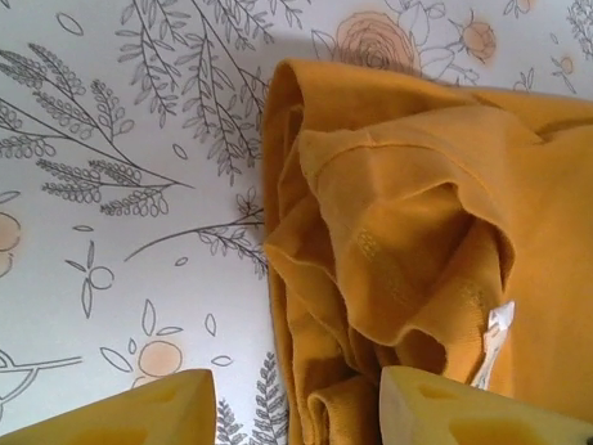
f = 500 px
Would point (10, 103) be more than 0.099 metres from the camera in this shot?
yes
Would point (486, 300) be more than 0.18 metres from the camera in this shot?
no
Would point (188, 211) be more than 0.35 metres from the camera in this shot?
no
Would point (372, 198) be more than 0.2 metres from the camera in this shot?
no
